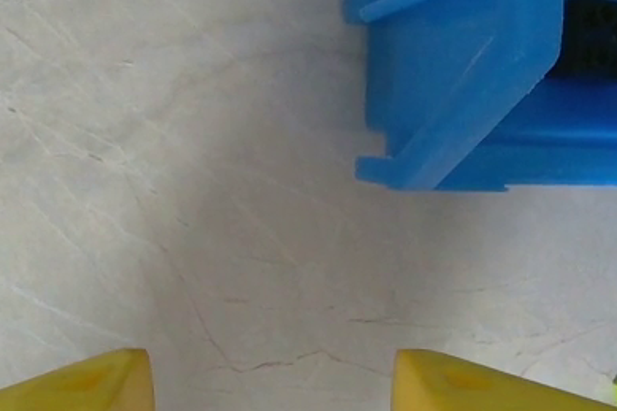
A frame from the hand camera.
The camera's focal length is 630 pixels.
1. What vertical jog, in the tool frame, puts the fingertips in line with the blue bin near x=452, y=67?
Estimate: 0.018 metres up.
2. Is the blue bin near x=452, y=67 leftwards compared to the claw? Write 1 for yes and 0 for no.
0
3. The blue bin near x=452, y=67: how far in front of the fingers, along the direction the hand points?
I'd say 0.093 metres.
